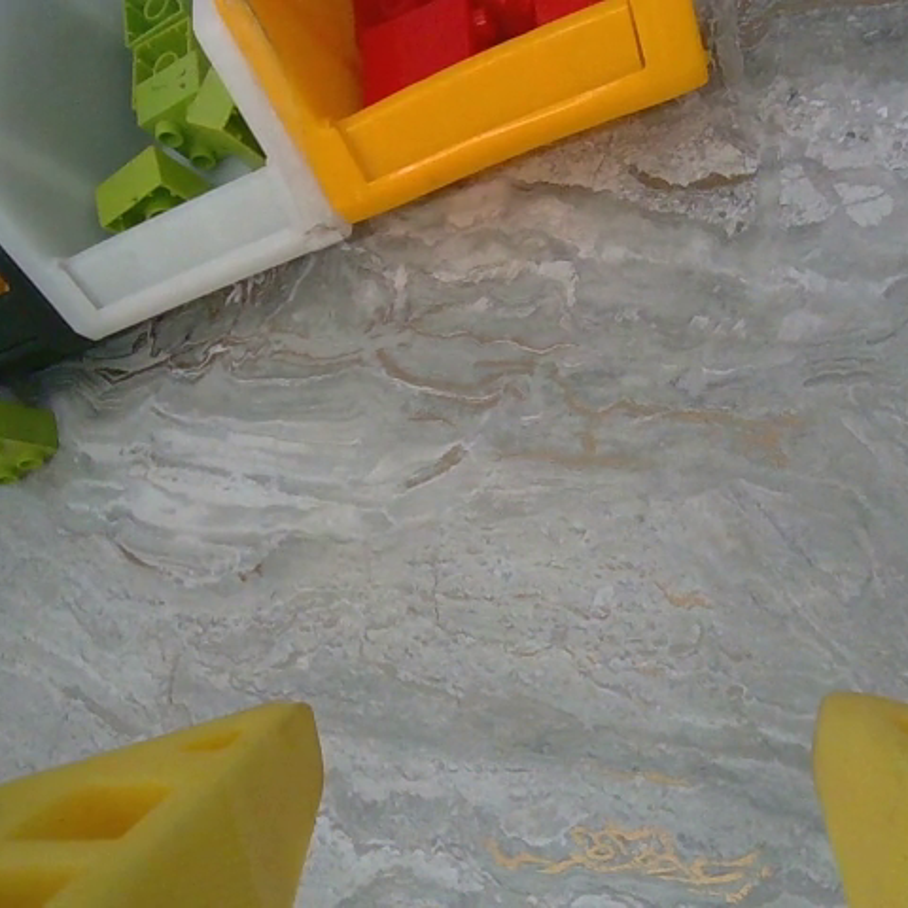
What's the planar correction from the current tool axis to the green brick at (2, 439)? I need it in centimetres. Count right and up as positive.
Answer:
-22.4, -4.8
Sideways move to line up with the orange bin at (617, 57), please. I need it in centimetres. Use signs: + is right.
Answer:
1.5
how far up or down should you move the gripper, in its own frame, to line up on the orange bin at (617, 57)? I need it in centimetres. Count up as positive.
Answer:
8.4
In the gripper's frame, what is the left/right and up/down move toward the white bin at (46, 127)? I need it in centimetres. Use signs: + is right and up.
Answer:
-19.9, 6.6
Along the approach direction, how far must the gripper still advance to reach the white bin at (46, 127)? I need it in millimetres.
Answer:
242
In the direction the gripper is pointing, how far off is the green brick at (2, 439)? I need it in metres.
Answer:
0.200
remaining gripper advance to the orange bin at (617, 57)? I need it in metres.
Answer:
0.154
